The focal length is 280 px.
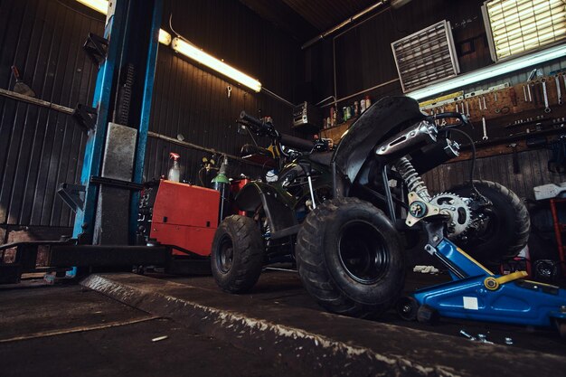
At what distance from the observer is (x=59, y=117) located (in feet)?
12.7

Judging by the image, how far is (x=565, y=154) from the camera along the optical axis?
12.1 ft

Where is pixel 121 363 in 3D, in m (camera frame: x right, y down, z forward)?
(-0.39, 0.42, 0.68)

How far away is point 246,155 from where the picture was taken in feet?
18.8

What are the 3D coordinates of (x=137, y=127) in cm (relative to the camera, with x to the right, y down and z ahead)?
(-139, -59, 270)

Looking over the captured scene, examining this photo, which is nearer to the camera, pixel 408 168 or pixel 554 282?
pixel 408 168

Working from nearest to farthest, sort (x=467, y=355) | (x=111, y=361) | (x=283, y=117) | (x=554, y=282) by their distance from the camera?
(x=467, y=355), (x=111, y=361), (x=554, y=282), (x=283, y=117)

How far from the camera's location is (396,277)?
3.82ft

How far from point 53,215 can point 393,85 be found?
648 cm

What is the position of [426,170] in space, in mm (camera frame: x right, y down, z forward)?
(930, -117, 1833)

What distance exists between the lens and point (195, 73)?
550 centimetres

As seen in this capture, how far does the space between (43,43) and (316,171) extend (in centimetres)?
445

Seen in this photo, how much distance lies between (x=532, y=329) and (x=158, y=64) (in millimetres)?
5584

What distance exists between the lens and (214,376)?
2.03 ft

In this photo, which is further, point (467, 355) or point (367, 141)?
point (367, 141)

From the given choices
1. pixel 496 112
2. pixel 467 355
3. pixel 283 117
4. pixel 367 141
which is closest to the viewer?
pixel 467 355

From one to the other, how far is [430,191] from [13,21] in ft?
21.8

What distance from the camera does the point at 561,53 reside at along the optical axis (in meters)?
4.17

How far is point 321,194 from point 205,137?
4004 mm

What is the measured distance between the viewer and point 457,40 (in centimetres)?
532

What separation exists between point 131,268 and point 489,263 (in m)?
2.60

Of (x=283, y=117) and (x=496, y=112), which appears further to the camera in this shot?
(x=283, y=117)

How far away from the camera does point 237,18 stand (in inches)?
256
